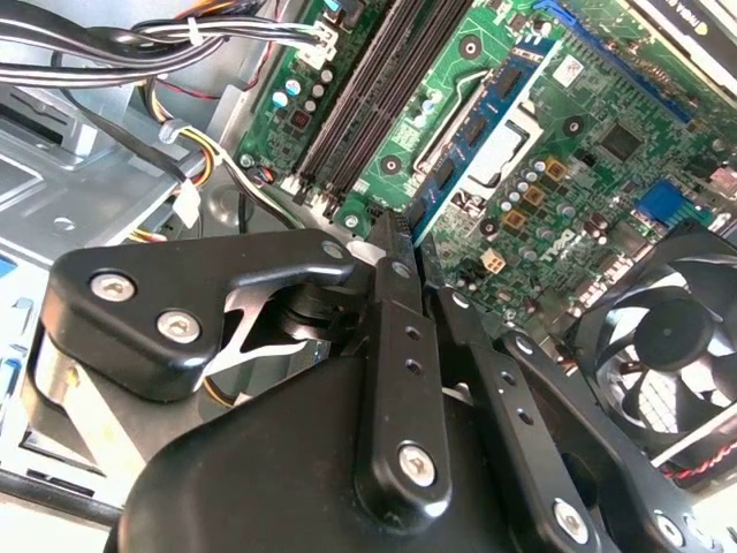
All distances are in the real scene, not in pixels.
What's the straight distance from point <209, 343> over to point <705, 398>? 20.6 cm.
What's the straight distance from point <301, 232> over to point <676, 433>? 17.9 cm.
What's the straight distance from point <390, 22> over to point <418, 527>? 22.8 cm.
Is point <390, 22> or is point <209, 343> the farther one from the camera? Point <390, 22>.
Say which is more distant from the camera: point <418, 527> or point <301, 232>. Point <301, 232>.
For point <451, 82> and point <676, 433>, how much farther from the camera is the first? 5.9 cm.
